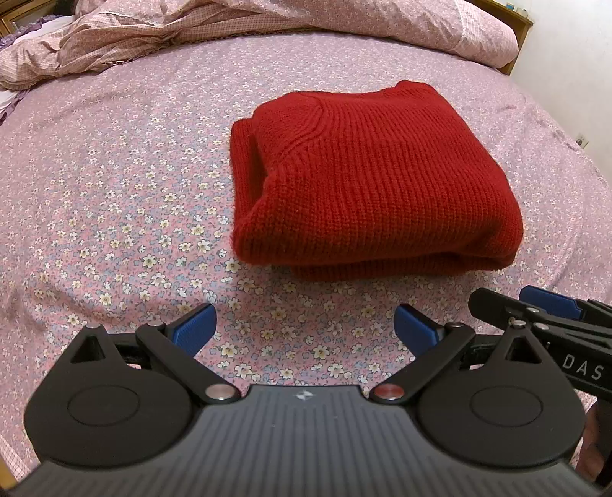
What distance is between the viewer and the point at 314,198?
0.147 metres

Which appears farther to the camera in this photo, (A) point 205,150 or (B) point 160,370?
(A) point 205,150

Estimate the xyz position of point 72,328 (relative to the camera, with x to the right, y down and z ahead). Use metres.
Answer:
(-0.184, 0.070, 0.162)

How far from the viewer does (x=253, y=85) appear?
15.08 inches

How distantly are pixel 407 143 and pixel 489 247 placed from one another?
9.5 centimetres

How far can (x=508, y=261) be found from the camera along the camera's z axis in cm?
19.3

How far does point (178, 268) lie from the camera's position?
0.670 ft

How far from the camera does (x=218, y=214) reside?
23.5 cm

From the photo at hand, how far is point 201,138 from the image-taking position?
0.295 metres

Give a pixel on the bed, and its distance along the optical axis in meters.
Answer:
[114,183], 0.243 meters

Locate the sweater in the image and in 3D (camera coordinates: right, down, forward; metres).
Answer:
[367,179], at (0.035, -0.035, 0.160)

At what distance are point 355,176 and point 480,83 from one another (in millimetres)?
637

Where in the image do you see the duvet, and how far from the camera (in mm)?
[236,22], 495 mm

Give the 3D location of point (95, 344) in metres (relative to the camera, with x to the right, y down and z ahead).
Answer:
(-0.071, 0.035, 0.073)

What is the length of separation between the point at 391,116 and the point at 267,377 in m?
0.214

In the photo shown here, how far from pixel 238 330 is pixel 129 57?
0.656 m

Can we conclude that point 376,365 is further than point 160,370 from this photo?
Yes

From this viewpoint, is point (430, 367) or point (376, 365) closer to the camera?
point (430, 367)

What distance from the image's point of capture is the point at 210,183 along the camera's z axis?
0.843 ft

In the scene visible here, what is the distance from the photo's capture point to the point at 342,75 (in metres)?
0.431
